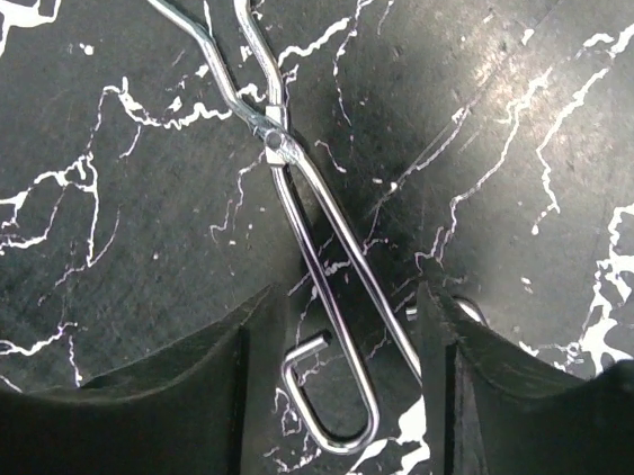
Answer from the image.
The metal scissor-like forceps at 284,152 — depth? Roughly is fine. 6 inches.
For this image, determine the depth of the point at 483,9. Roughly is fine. 5 inches.
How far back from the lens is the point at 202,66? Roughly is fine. 6 inches.
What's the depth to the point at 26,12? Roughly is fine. 6 inches.
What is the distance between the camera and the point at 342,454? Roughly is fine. 8 inches.
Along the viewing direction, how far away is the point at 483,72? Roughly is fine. 6 inches.
